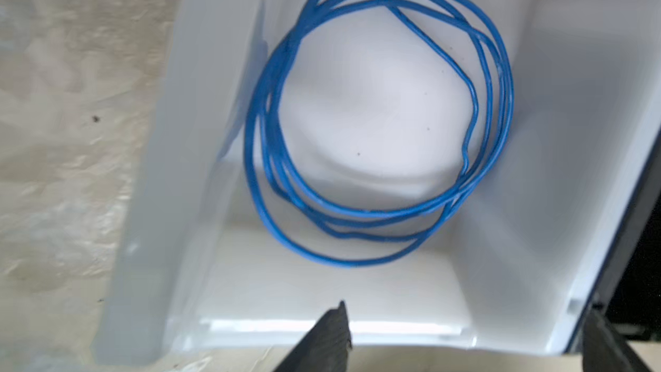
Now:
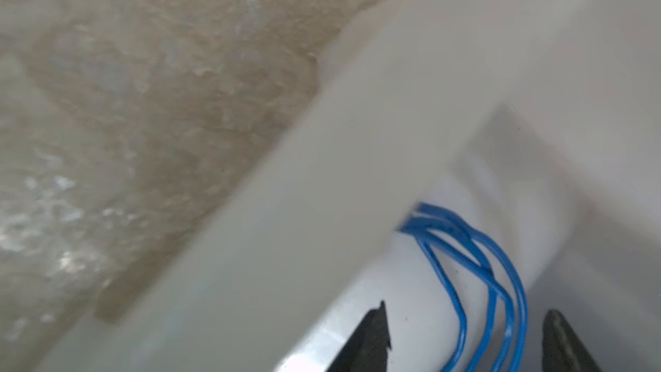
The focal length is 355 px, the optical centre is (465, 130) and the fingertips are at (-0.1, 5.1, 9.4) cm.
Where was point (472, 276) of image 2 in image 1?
[451, 29]
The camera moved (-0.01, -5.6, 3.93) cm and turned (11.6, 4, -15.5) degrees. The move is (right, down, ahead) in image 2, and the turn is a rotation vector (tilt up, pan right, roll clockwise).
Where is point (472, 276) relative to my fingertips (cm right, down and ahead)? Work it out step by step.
Match in image 1: (451, 29)
Lens distortion: small, but non-square pixels can throw off triangulation
Depth by eye ≈ 12.5 cm
Right of the camera ≈ 0.3 cm
Down from the camera ≈ 4.8 cm
From the fingertips = (right, down, depth) − fingertips = (0.3, 4.8, 12.5) − (-0.1, 5.1, 9.4) = (0.4, -0.3, 3.1) cm
Would the fingertips close on that exact spot? no
